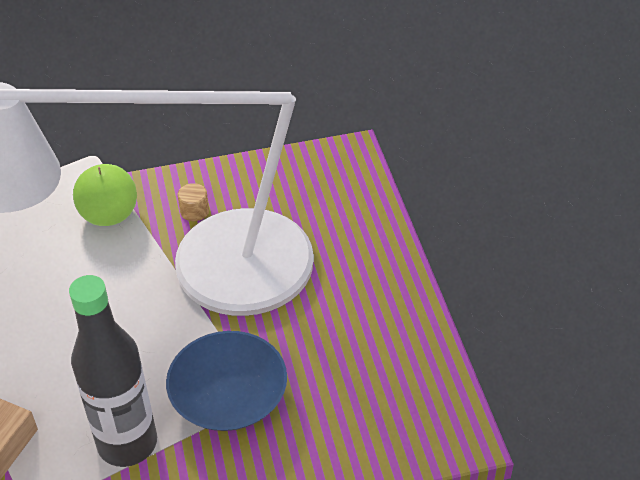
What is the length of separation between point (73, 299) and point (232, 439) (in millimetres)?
258

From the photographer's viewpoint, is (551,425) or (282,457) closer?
(282,457)

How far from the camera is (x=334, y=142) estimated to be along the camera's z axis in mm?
1377

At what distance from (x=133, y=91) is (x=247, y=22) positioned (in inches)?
74.39

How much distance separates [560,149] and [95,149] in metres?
1.072

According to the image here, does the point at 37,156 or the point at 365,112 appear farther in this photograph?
the point at 365,112

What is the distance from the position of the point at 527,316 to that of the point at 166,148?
921 mm

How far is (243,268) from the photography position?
121.0 cm

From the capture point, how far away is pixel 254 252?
48.28 inches

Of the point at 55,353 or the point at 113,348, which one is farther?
the point at 55,353

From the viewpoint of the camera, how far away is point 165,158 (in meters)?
2.518

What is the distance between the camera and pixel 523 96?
2649mm

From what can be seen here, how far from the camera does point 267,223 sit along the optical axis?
125.7 centimetres

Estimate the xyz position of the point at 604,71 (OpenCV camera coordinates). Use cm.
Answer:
(70.2, -41.6, 271.0)

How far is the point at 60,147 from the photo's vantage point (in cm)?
254.8

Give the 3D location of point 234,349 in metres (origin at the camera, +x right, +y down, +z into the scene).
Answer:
(-0.089, 0.114, 1.139)

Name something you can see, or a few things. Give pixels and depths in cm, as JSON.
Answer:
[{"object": "bowl", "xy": [226, 380], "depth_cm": 112.5}]

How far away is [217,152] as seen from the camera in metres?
2.529
